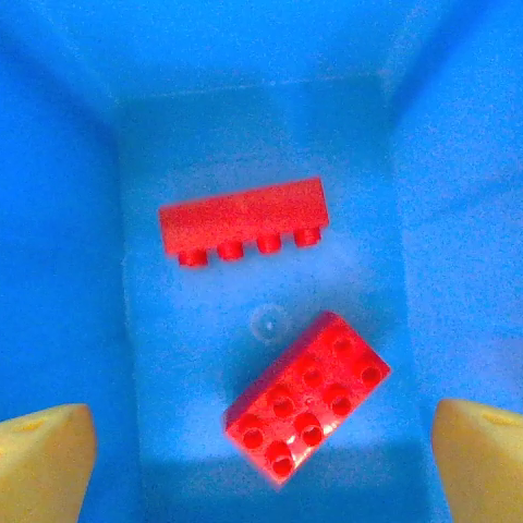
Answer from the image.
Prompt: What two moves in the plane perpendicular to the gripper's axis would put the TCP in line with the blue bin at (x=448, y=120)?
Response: Right by 6.2 centimeters, up by 5.5 centimeters.

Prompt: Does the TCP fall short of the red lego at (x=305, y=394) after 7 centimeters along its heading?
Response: No.

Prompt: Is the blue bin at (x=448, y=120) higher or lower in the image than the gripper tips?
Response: Higher.

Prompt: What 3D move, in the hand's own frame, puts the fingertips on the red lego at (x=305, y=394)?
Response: Right by 1.6 centimeters, down by 4.2 centimeters, forward by 5.4 centimeters.

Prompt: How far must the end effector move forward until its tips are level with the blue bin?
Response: 7.7 centimeters.

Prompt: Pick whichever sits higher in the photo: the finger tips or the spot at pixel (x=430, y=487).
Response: The finger tips.

